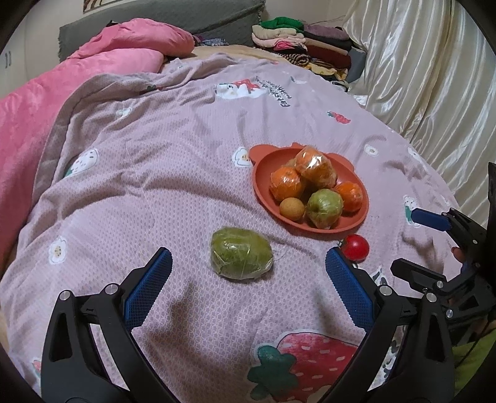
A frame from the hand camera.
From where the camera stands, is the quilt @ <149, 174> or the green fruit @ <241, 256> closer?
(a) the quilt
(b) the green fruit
b
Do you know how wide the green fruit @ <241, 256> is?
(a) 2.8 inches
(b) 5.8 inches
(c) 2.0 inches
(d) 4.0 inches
c
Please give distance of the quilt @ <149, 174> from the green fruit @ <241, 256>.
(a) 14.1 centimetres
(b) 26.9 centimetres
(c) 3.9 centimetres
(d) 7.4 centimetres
a
